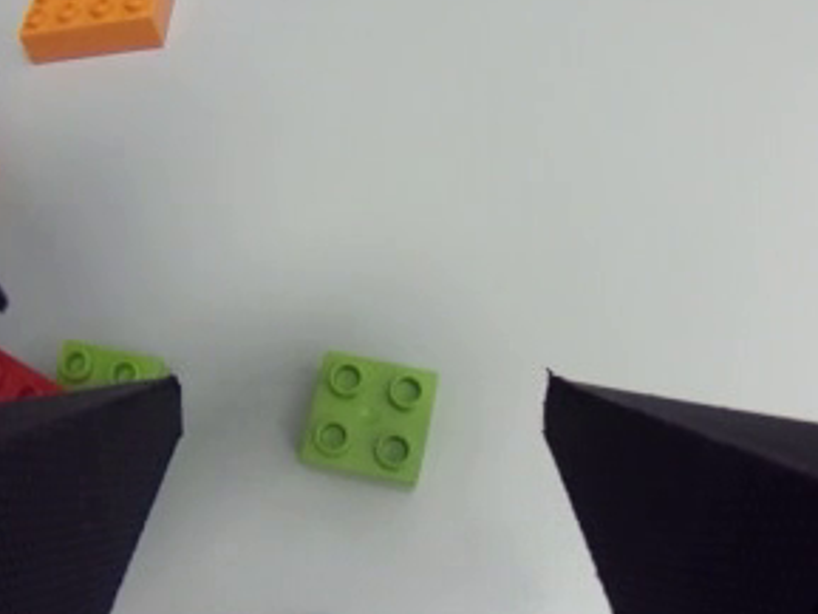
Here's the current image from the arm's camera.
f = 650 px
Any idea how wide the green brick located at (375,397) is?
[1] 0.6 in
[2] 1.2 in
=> 2
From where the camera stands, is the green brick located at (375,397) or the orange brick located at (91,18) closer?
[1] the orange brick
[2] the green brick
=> 2
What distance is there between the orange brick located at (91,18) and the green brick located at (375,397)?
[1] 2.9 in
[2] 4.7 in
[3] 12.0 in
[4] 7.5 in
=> 4
